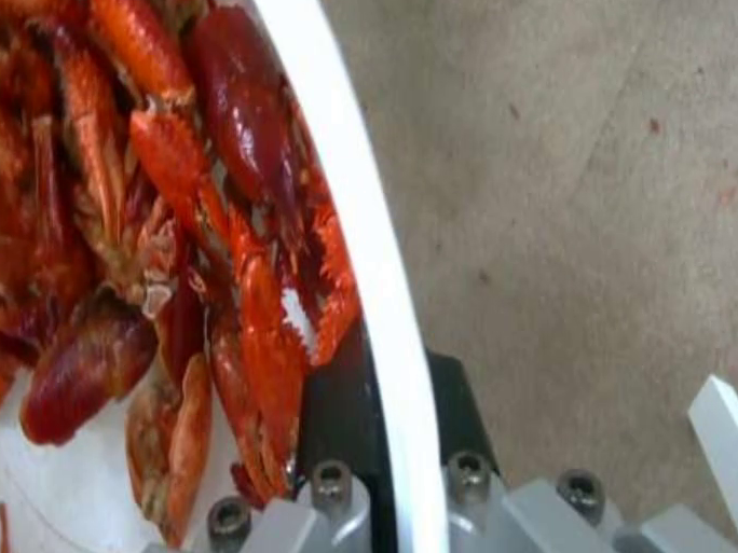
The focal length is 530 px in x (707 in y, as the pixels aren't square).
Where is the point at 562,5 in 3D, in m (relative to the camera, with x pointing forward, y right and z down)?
(0.659, 0.232, -0.244)

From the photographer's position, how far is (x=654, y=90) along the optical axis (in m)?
0.655

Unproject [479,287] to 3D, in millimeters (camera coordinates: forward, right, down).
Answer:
(706, 144, 11)

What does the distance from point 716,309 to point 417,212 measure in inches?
14.86

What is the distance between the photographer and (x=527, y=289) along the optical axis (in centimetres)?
69.9

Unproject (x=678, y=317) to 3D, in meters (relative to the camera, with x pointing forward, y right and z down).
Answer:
(0.681, 0.384, 0.039)

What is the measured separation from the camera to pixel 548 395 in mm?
710

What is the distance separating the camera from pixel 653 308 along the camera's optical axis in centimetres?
68.3

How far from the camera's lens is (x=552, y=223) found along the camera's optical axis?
0.687m

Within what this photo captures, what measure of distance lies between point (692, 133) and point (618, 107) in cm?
8.6

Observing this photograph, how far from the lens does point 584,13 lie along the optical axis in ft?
2.154

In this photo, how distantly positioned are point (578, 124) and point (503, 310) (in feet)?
0.641

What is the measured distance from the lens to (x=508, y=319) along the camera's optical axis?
0.706 m

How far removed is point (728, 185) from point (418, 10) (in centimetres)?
40.5

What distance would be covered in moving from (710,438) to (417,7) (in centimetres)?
53.2

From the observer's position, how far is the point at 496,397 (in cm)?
71.7

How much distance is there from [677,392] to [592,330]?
12.1cm

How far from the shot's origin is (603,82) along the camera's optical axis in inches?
26.05
